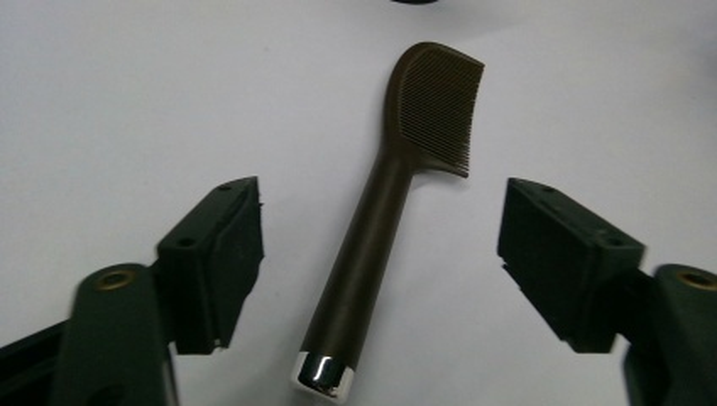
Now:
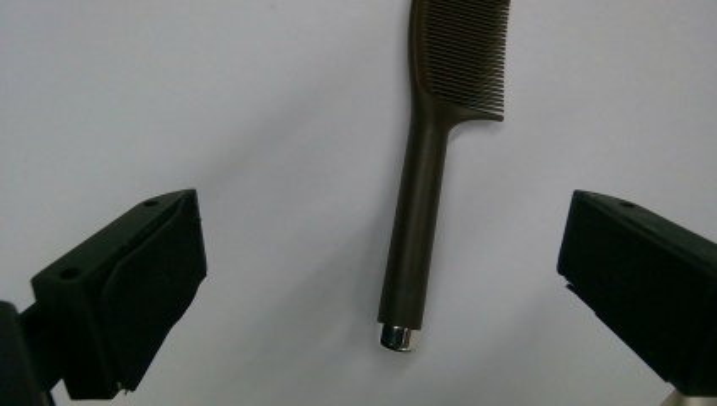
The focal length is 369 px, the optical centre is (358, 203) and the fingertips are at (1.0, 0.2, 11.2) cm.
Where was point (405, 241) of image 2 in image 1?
[353, 256]
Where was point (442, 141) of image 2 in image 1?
[406, 174]
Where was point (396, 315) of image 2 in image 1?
[327, 342]
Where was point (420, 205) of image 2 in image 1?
[375, 225]
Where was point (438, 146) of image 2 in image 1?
[402, 175]
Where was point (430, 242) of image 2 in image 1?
[382, 267]
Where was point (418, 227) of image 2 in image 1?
[370, 246]
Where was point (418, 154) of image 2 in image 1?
[380, 179]
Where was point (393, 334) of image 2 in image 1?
[318, 367]
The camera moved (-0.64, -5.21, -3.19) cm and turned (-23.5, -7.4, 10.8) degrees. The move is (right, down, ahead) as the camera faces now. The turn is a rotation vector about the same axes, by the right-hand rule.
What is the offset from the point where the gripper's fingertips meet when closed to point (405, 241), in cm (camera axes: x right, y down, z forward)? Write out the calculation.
In image 1: (353, 256)
Lens distortion: small
With the camera's turn undone = (353, 256) rotated by (23.5, 7.4, -10.8) degrees = (397, 98)
Parallax in y = 98 - 241 = -143 px
Pixels from centre = 98 - 203 = -105 px
Depth = (focal length * move down - pixels from centre * move ahead) / parallax = (369 * (-5.21) - (-105) * (-3.19)) / (-143) = (-1922.49 - 334.95) / (-143) = -2257.44 / (-143) = 15.8 cm
Right of the camera = (x - centre x) * depth / focal length = (405 - 358) * 15.8 / 369 = 2.0 cm
Down from the camera = (y - centre y) * depth / focal length = (241 - 203) * 15.8 / 369 = 1.6 cm
Offset = (right, down, depth) - fingertips = (2.0, 1.6, 15.8) - (1.0, 0.2, 11.2) = (1.0, 1.4, 4.6) cm
Between the fingers? no
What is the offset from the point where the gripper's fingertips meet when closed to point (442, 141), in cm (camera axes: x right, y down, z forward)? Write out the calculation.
In image 1: (406, 174)
Lens distortion: small
With the camera's turn undone = (406, 174) rotated by (23.5, 7.4, -10.8) degrees = (443, -11)
Parallax in y = -11 - 141 = -152 px
Pixels from centre = -11 - 203 = -214 px
Depth = (focal length * move down - pixels from centre * move ahead) / parallax = (369 * (-5.21) - (-214) * (-3.19)) / (-152) = (-1922.49 - 682.66) / (-152) = -2605.15 / (-152) = 17.1 cm
Right of the camera = (x - centre x) * depth / focal length = (442 - 358) * 17.1 / 369 = 3.9 cm
Down from the camera = (y - centre y) * depth / focal length = (141 - 203) * 17.1 / 369 = -2.9 cm
Offset = (right, down, depth) - fingertips = (3.9, -2.9, 17.1) - (1.0, 0.2, 11.2) = (2.9, -3.1, 5.9) cm
Between the fingers? no
